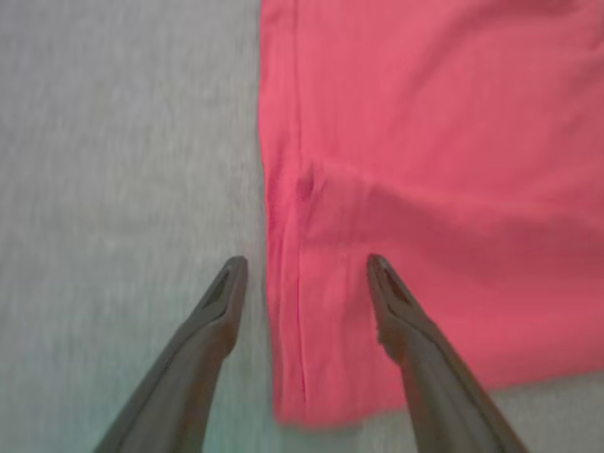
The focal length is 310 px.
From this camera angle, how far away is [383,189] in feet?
0.375

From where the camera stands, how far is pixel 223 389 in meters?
0.093

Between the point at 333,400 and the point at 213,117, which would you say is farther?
the point at 213,117

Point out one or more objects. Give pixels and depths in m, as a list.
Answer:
- hem [287,328]: 0.101 m

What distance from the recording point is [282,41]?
13.8 centimetres

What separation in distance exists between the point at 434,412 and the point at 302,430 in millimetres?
51

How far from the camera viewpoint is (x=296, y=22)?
143 mm

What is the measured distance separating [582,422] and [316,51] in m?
0.198

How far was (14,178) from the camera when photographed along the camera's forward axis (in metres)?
0.098

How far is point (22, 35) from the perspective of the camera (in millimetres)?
114

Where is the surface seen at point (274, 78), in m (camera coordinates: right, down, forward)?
(-0.012, -0.061, 0.131)

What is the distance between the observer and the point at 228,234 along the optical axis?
0.349 feet

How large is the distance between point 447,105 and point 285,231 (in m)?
0.105

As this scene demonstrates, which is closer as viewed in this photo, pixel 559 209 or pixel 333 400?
pixel 333 400

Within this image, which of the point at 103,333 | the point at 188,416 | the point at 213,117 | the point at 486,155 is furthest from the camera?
the point at 486,155

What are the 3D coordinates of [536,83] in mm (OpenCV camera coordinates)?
(131, -80, 168)

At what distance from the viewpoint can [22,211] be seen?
9.5 cm

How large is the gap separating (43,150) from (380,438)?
0.486ft
